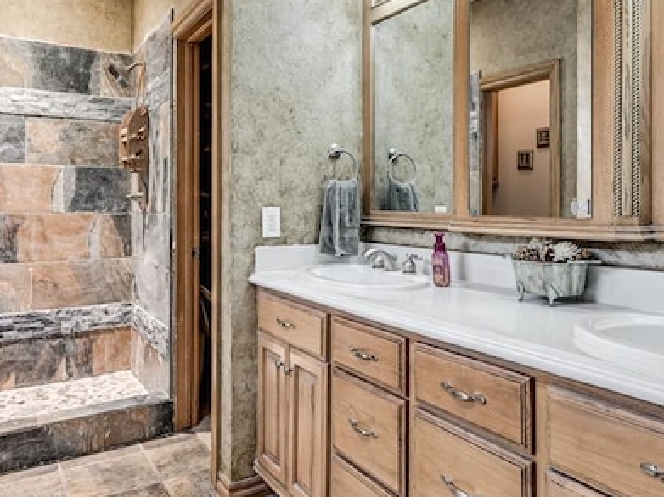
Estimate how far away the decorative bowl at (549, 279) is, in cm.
156.6
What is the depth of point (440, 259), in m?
1.981
